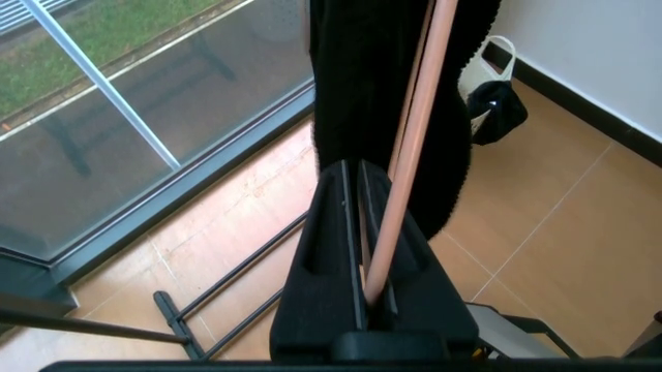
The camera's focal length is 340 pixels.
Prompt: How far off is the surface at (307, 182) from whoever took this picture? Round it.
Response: about 130 cm

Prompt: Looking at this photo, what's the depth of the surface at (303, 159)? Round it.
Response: about 135 cm

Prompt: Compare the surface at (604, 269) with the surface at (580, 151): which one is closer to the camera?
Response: the surface at (604, 269)

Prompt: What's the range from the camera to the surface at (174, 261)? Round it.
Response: about 118 cm

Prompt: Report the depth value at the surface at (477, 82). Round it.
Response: about 119 cm

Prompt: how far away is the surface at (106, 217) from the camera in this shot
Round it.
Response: about 118 cm

